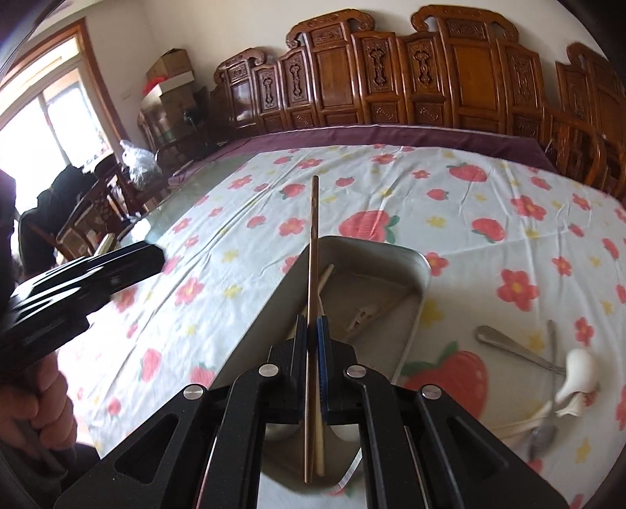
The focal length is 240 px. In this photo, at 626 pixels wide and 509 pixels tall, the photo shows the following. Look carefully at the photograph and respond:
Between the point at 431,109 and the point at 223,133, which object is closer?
the point at 431,109

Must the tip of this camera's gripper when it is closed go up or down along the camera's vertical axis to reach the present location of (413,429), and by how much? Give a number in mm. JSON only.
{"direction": "down", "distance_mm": 18}

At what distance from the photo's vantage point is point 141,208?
117.3 centimetres

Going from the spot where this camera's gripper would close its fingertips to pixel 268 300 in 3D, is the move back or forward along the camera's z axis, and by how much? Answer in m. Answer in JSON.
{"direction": "forward", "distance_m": 0.074}

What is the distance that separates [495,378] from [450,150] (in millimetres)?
474

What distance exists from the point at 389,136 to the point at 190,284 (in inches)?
35.23

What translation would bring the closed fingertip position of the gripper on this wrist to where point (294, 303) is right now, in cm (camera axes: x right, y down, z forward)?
(-1.8, 0.2, 10.6)

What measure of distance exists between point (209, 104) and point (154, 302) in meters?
1.845

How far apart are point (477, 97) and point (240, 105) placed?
1.461m

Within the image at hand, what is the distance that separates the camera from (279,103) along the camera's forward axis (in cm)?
121.5

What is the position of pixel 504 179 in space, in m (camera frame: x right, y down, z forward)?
(0.356, -0.156, 0.318)

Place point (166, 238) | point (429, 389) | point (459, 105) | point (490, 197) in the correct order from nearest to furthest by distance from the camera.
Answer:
point (429, 389), point (490, 197), point (166, 238), point (459, 105)

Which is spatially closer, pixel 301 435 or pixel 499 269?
pixel 301 435

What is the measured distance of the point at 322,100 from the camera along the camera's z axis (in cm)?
108.1

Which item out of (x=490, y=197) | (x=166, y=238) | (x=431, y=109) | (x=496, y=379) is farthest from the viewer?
(x=431, y=109)

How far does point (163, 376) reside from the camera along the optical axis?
0.762 feet

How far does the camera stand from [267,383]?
0.240 ft

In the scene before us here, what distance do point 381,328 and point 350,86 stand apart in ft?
3.999

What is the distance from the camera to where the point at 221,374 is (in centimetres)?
16.7

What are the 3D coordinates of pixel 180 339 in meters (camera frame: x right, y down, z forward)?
(-0.169, 0.097, 0.267)

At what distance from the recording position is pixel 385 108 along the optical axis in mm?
945

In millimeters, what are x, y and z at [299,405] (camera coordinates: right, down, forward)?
(-4, 46, 68)

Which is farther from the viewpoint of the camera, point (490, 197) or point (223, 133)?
point (223, 133)

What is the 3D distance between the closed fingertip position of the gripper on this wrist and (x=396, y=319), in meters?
0.119

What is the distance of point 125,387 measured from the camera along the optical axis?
0.746 ft

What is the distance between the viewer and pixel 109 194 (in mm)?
1156

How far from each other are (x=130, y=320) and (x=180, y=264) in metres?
0.139
